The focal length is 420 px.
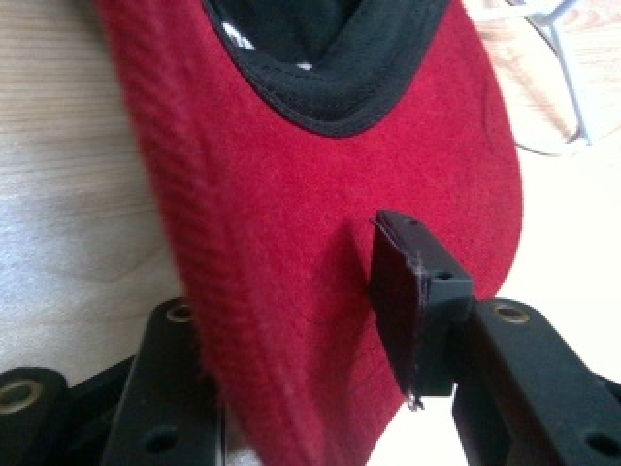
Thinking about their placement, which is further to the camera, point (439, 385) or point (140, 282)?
point (140, 282)

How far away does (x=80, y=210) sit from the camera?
103 millimetres

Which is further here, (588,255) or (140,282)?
(588,255)

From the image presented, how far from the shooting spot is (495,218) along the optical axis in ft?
0.573

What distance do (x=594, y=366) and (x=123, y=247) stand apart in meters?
0.179

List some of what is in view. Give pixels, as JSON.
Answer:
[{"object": "red brim", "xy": [309, 175]}]

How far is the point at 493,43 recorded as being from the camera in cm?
24.4

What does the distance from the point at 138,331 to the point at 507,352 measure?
0.256 ft

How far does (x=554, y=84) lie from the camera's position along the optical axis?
259 mm

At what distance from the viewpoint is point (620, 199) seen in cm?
24.0

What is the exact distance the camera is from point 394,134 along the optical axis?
0.517 ft

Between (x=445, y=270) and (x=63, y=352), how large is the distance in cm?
8.2

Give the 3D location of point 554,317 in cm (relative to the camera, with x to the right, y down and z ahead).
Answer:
(9.6, 3.3, 17.2)

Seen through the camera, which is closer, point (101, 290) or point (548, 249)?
point (101, 290)

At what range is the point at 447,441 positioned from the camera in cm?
11.5

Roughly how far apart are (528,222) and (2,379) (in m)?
0.194

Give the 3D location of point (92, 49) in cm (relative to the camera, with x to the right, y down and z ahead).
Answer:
(-6.6, -5.5, 12.2)

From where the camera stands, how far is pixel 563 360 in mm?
64
